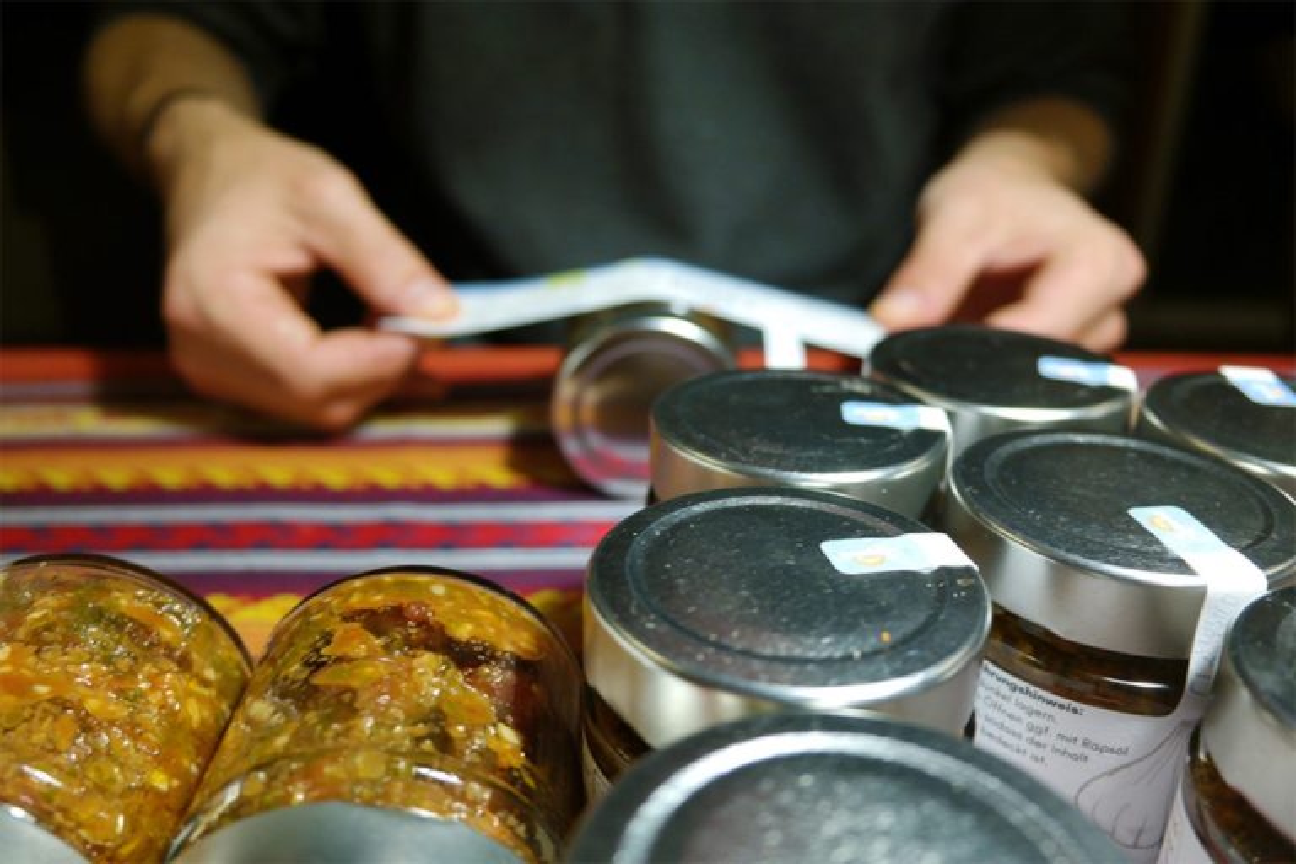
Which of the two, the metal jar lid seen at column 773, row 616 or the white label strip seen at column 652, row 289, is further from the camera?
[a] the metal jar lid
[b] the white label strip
[b]
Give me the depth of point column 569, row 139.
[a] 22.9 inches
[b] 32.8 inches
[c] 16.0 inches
[a]
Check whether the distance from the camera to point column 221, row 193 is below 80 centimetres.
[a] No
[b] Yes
[b]
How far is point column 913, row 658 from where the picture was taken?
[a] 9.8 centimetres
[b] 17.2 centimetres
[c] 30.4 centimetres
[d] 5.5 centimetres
[c]
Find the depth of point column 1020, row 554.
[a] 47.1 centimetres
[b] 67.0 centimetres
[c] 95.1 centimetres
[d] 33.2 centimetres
[d]
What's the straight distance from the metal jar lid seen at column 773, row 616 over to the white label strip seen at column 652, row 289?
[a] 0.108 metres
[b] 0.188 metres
[b]
